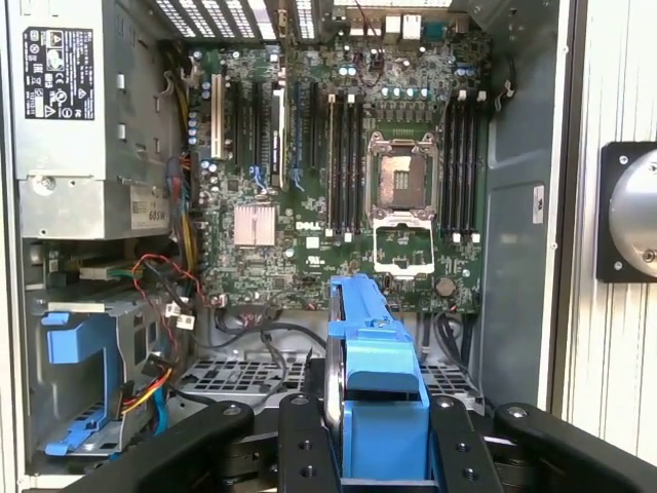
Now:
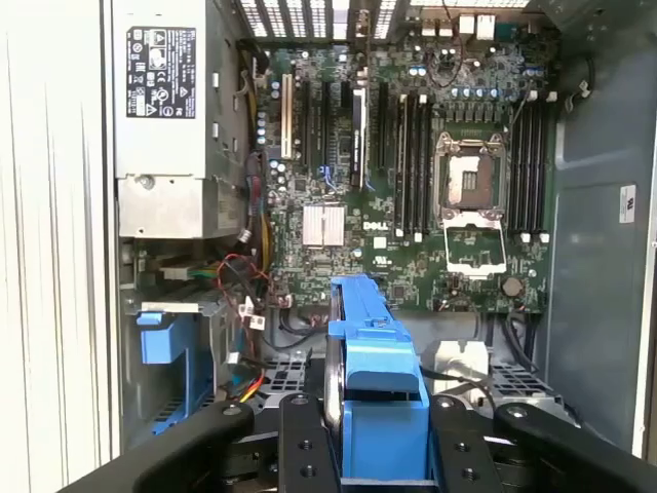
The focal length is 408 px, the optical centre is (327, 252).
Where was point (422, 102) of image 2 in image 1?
[351, 101]
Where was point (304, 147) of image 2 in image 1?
[235, 147]
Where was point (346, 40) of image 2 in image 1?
[276, 40]
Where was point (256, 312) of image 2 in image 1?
[182, 312]
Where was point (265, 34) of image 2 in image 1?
[193, 34]
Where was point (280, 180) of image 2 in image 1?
[213, 180]
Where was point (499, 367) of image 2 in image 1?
[434, 367]
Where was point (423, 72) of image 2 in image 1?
[353, 72]
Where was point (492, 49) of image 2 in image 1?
[421, 49]
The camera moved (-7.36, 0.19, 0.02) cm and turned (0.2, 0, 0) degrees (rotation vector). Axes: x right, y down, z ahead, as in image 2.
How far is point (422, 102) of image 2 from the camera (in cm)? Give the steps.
In image 1: (351, 101)
Lens distortion: small
Without the rotation = (351, 101) rotated by (-0.2, 0, 0) degrees = (351, 103)
Disparity in x = 351 - 422 = -71 px
Pixels from centre = 351 - 327 = 24 px
Depth = (focal length * move right - pixels from centre * move ahead) / disparity = (408 * (-7.36) - 24 * 0.02) / (-71) = (-3002.88 - 0.48) / (-71) = -3003.36 / (-71) = 42.3 cm
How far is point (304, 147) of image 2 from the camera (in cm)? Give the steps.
In image 1: (235, 147)
Lens distortion: small
Without the rotation = (235, 147) rotated by (-0.2, 0, 0) degrees = (235, 149)
Disparity in x = 235 - 304 = -69 px
Pixels from centre = 235 - 327 = -92 px
Depth = (focal length * move right - pixels from centre * move ahead) / disparity = (408 * (-7.36) - (-92) * 0.02) / (-69) = (-3002.88 - (-1.84)) / (-69) = -3001.04 / (-69) = 43.5 cm
